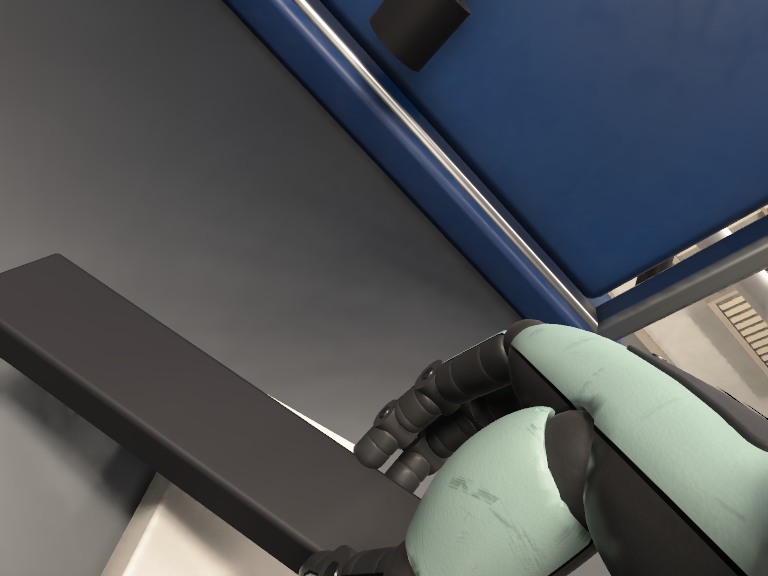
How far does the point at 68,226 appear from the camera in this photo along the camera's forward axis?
227mm

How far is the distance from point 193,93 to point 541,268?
16.04 inches

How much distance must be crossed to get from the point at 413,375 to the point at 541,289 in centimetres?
24.5

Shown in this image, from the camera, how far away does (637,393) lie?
0.226ft

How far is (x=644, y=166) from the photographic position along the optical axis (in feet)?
1.615

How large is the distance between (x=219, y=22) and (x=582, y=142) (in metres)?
0.402

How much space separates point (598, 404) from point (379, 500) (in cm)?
9.3

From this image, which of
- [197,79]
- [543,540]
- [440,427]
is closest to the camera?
[543,540]

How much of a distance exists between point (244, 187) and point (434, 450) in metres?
0.255

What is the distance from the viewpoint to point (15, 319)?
5.52 inches

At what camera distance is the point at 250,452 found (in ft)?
0.451

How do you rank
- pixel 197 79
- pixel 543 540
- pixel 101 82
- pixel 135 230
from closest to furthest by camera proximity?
pixel 543 540 → pixel 135 230 → pixel 101 82 → pixel 197 79

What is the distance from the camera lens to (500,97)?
19.69 inches

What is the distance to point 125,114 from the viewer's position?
0.963 feet

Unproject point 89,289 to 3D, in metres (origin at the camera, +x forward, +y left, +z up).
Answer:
(0.160, 0.106, -0.001)

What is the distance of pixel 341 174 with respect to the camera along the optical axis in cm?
44.5

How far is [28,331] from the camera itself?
0.139 meters

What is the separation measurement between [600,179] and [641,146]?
5.1 cm

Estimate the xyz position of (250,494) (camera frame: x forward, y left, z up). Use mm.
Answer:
(128, 38, -59)

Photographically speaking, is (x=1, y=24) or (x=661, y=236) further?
(x=661, y=236)

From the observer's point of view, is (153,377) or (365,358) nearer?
(153,377)

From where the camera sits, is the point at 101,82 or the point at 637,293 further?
the point at 637,293

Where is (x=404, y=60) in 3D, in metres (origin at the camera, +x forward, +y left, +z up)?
(0.433, -0.020, 0.221)
